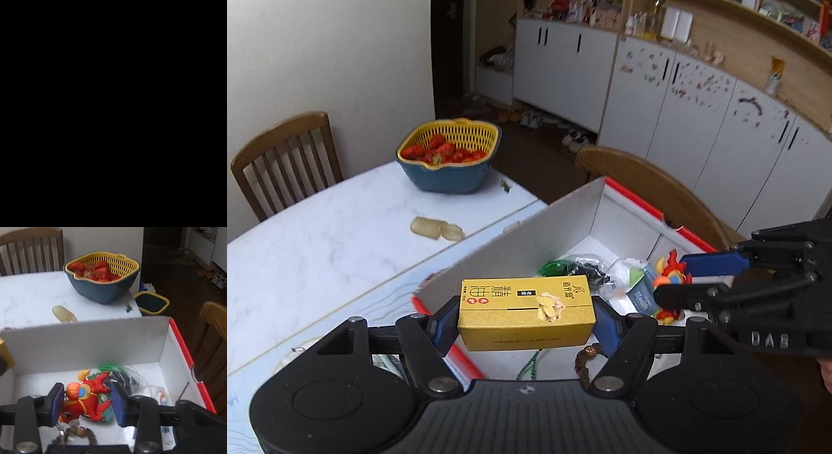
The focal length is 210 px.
range to the spot at 42,436 (millimetres) ... 277
est. distance the red-orange plush toy seen at 86,400 to the spot at 190,237 (millimetres) ... 3208
estimated depth of the red-orange plush toy seen at 86,400 (millimetres) ... 135
greater camera distance (the spot at 121,298, the spot at 190,237) ... spot at 190,237
the spot at 118,249 range from camera (millimetres) ... 1309
further back: the spot at 27,416 or the spot at 39,262 ... spot at 39,262
true distance the spot at 39,262 to the spot at 206,280 (millimetres) ... 1967
viewer distance to the spot at 206,280 (millimetres) ... 2294
